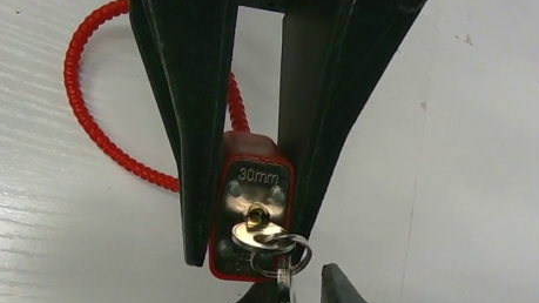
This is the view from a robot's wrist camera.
The gripper needs to line up with the lock at (x=257, y=180); what side-to-side move does that take, in centimetres?
Answer:
1.1 left
